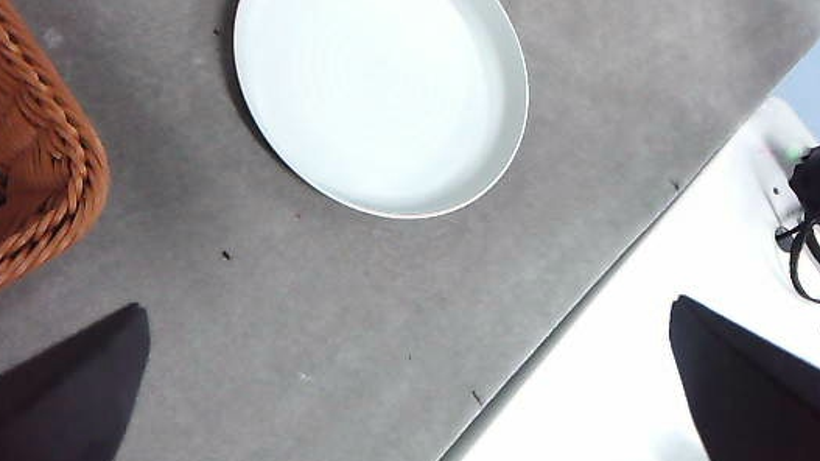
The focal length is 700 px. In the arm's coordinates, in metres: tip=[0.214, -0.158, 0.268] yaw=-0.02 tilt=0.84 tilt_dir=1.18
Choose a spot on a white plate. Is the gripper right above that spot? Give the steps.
White plate: pixel (380, 61)
Where the gripper would land: (217, 404)
Error right in the picture ≈ 0.073 m
Error up in the picture ≈ 0.195 m
Picture right, in the arm's axes = (cos(yaw), sin(yaw)) = (cos(-0.02), sin(-0.02)) = (1.000, -0.020)
Picture up, in the arm's axes = (-sin(yaw), cos(yaw)) = (0.020, 1.000)
Move = error right × picture right + error up × picture up = 0.073 × (1.000, -0.020) + 0.195 × (0.020, 1.000) = (0.077, 0.194) m
New position = tip + move = (0.214, -0.158) + (0.077, 0.194) = (0.291, 0.036) m
Length of the move = √(0.077² + 0.194²) = 0.209 m
Lined up (within 0.02 m)? 0.209 ≥ 0.02, so no
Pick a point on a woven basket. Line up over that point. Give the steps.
Woven basket: pixel (3, 172)
Where the gripper would land: (217, 404)
Error right in the picture ≈ -0.104 m
Error up in the picture ≈ 0.093 m
Picture right, in the arm's axes = (cos(yaw), sin(yaw)) = (cos(-0.02), sin(-0.02)) = (1.000, -0.020)
Picture up, in the arm's axes = (-sin(yaw), cos(yaw)) = (0.020, 1.000)
Move = error right × picture right + error up × picture up = -0.104 × (1.000, -0.020) + 0.093 × (0.020, 1.000) = (-0.102, 0.095) m
New position = tip + move = (0.214, -0.158) + (-0.102, 0.095) = (0.112, -0.063) m
Length of the move = √((-0.102)² + 0.095²) = 0.139 m
Lined up already (within 0.02 m)? 0.139 ≥ 0.02, so no
